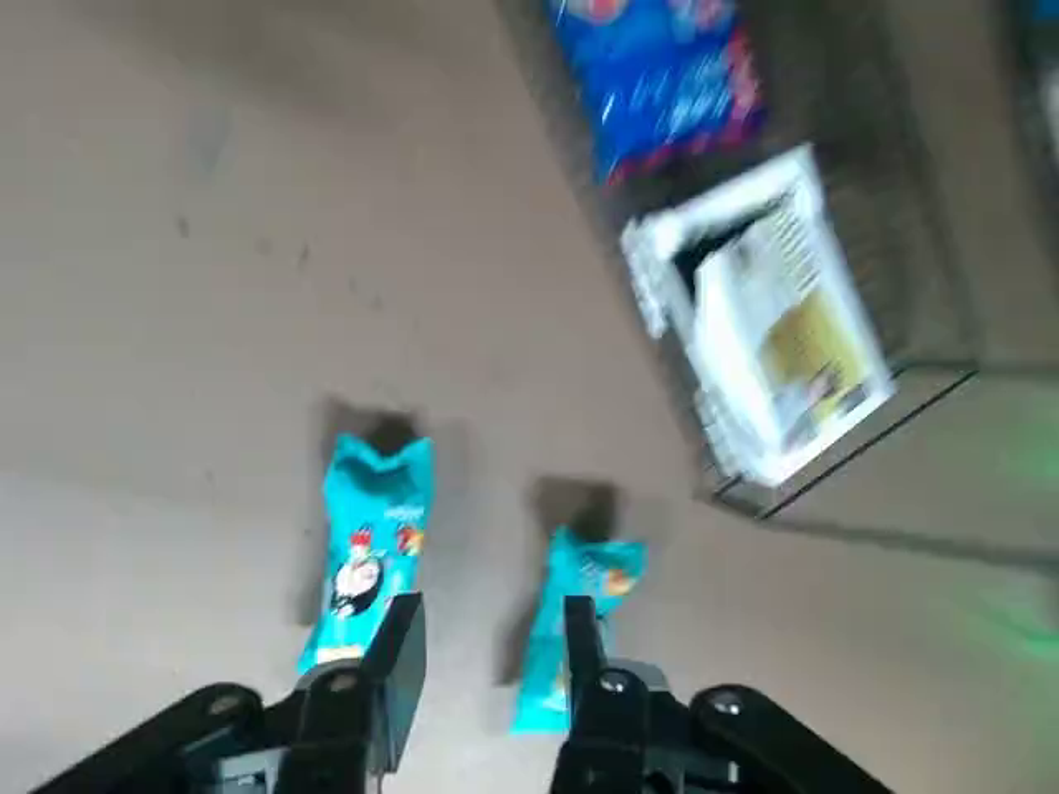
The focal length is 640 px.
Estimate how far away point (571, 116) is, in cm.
33.8
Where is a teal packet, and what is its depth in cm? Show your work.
Location: (376, 495)
Edge pixels: (329, 551), (417, 564)
Size in pixels = sqrt((417 - 329)^2 + (564 - 551)^2) = 89 px
Physical size: about 4.3 cm
Distance from the camera = focal length * physical size / size in pixels = 640 * 4.3 / 89 = 30.9 cm
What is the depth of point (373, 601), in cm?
30.8
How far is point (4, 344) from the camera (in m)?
0.29
